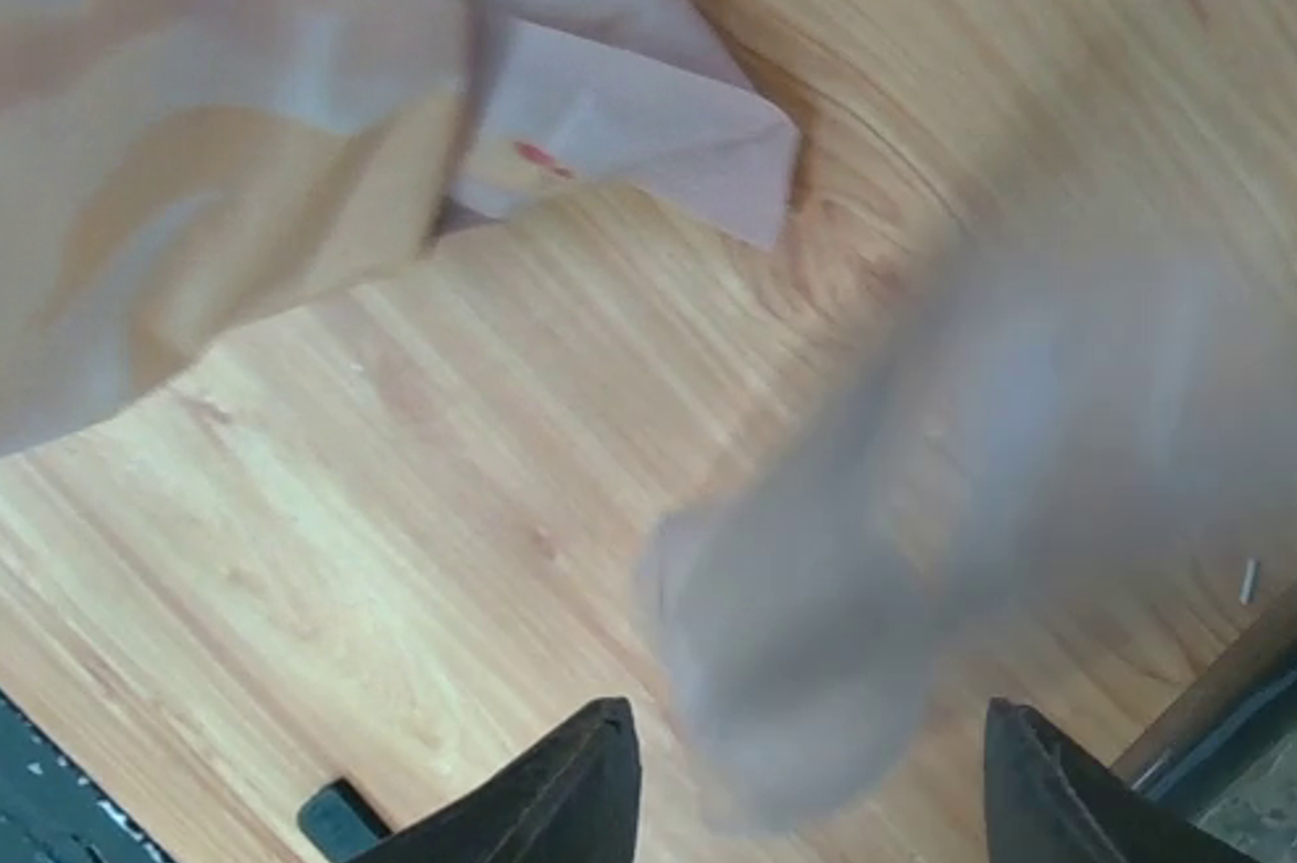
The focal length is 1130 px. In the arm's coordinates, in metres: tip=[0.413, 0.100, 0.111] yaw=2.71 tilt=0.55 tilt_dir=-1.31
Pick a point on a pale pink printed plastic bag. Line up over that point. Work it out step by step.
Pale pink printed plastic bag: at (61, 164)
Where the gripper would land: (953, 482)
Error right in the image ≈ -0.081 m
Error up in the image ≈ 0.071 m
Image right, in the arm's axes = (cos(yaw), sin(yaw)) = (cos(2.71), sin(2.71)) = (-0.908, 0.418)
Image up, in the arm's axes = (-sin(yaw), cos(yaw)) = (-0.418, -0.908)
Move = error right × image right + error up × image up = -0.081 × (-0.908, 0.418) + 0.071 × (-0.418, -0.908) = (0.044, -0.098) m
Target = tip + move = (0.413, 0.100) + (0.044, -0.098) = (0.457, 0.002) m
Distance to move = √(0.044² + (-0.098)²) = 0.107 m
Lined up before moving (within 0.02 m)? 0.107 ≥ 0.02, so no
